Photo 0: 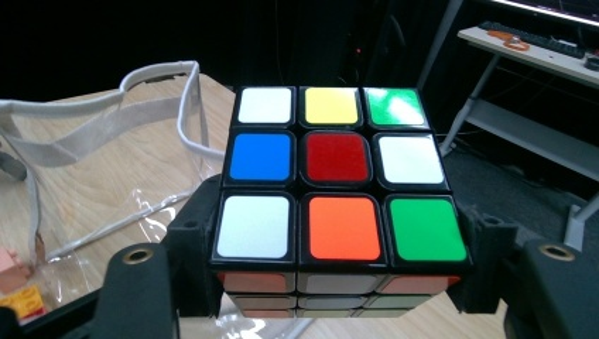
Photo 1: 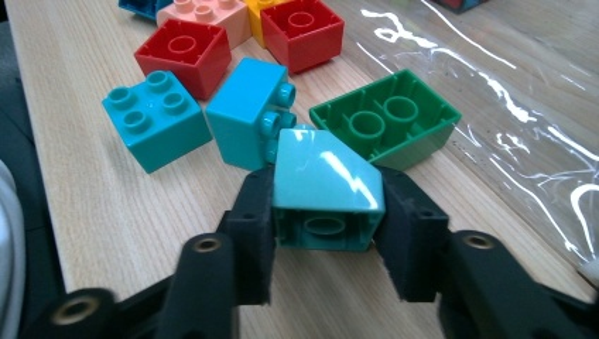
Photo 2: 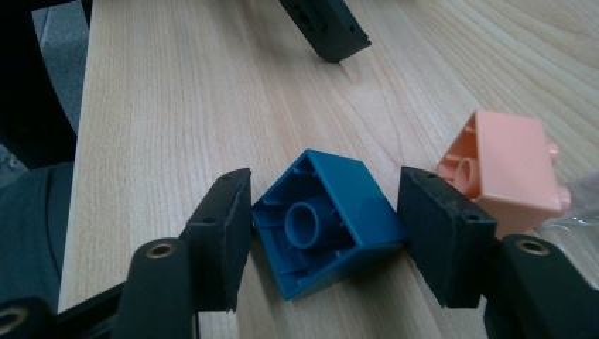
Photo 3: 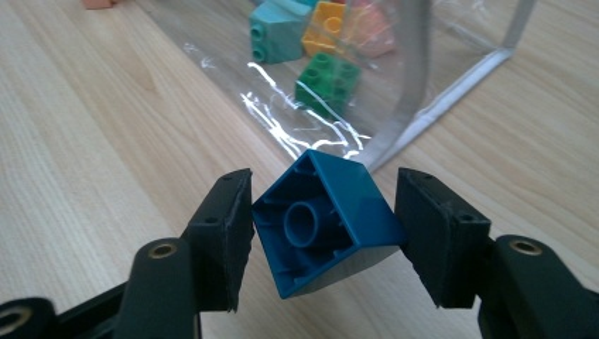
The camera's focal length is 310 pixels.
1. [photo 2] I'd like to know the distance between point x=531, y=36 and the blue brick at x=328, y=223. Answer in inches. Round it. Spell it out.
Seven inches
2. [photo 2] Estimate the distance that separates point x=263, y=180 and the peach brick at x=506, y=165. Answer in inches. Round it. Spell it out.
Three inches
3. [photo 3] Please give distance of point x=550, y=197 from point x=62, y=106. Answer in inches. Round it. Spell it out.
Twelve inches
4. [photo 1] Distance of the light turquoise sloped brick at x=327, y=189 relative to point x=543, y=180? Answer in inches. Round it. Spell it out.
Four inches
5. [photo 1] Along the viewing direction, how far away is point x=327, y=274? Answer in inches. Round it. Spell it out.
Four inches
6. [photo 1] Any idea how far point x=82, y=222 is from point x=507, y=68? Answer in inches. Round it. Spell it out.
Eight inches
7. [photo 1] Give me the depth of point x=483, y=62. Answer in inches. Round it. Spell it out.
Seven inches
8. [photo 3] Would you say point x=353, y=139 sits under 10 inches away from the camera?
Yes
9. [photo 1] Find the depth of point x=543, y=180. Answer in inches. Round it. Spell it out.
Five inches
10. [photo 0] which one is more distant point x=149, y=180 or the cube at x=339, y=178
Point x=149, y=180
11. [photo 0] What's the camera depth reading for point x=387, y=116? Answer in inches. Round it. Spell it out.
Three inches
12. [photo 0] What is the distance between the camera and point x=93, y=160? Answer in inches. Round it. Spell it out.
Eighteen inches
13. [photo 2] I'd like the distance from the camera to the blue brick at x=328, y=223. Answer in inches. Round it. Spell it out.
Three inches
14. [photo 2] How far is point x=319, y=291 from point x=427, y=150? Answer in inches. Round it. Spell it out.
Three inches
